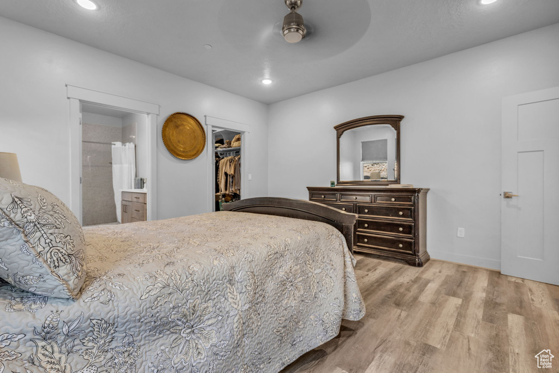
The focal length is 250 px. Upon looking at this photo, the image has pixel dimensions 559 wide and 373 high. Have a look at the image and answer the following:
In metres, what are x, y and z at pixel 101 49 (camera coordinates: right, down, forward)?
(-2.12, -1.62, 3.00)

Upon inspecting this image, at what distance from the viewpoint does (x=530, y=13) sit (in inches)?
94.4

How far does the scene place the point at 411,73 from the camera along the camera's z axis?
3.48 m

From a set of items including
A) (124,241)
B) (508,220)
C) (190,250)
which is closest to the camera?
(190,250)

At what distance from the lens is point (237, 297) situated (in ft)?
3.48

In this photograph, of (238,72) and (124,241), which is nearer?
(124,241)

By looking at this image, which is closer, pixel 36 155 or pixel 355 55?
pixel 36 155

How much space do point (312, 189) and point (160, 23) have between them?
9.26ft

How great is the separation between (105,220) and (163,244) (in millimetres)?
5255

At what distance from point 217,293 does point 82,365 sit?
1.40ft

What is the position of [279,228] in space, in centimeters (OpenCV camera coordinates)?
(0, 26, 156)

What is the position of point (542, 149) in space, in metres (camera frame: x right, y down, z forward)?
(2.68, -0.38, 2.57)

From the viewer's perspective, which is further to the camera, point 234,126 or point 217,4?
point 234,126

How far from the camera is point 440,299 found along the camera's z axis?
2.20 m

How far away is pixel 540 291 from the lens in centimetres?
234

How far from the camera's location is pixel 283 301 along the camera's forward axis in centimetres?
128

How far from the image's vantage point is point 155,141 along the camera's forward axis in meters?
3.49

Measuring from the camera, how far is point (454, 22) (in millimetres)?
2514

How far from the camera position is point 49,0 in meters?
2.18

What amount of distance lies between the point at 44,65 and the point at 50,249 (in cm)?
303

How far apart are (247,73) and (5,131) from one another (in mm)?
2748

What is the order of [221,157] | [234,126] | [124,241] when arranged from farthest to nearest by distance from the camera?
[221,157]
[234,126]
[124,241]

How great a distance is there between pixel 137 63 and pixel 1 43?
4.03 feet
